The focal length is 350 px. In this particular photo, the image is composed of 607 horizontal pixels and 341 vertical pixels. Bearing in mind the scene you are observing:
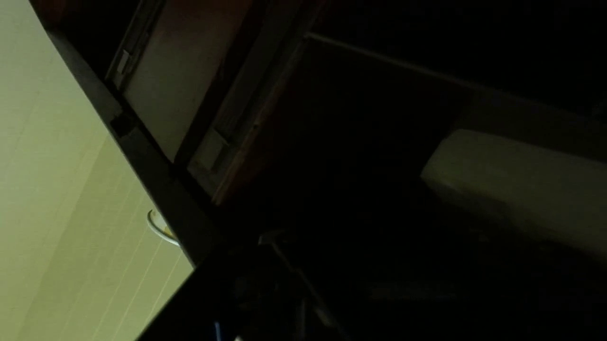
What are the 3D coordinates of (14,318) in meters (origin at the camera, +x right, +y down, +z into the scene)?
(-0.980, 0.490, 1.172)

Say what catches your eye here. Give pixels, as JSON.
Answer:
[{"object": "pale block", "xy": [521, 189]}]

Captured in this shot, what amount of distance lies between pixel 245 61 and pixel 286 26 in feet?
0.10

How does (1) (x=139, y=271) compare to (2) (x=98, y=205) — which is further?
(2) (x=98, y=205)

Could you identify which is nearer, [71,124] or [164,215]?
[164,215]

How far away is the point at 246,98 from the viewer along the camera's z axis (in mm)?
177

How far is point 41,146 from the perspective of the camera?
1.02 metres

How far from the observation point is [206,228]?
0.531 ft

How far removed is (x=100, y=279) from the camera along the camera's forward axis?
899 mm

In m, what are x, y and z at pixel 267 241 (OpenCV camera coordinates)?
(-0.014, 0.024, 0.122)

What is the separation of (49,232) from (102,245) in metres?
0.34

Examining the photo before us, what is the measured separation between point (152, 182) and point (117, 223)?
83.6cm

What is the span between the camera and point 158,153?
216 mm

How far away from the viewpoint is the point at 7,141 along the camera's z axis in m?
0.98

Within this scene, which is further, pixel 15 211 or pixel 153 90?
pixel 15 211

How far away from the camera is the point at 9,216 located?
3.446ft

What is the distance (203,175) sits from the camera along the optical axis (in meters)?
0.18

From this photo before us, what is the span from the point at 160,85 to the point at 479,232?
0.735 feet
